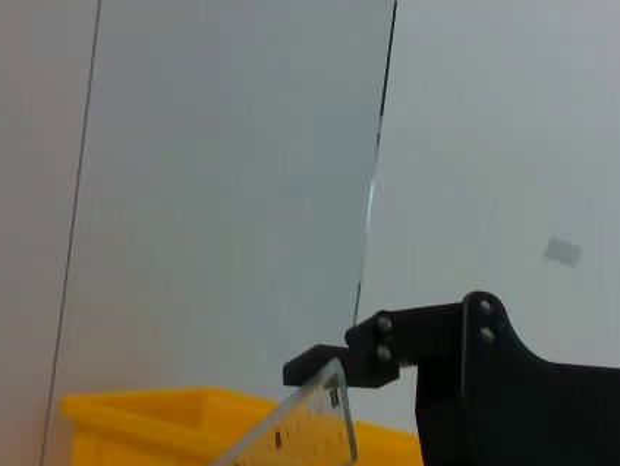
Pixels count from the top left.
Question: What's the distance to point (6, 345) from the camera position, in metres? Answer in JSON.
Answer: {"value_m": 0.537}

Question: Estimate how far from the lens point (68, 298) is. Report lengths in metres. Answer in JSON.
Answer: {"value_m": 0.577}

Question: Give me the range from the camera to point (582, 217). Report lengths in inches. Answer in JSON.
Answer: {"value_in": 32.9}

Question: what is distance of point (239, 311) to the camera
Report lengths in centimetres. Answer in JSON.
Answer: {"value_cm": 74.8}

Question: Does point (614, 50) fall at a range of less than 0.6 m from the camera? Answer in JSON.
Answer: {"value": false}

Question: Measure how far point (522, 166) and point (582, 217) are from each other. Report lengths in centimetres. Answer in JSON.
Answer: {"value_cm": 7.6}

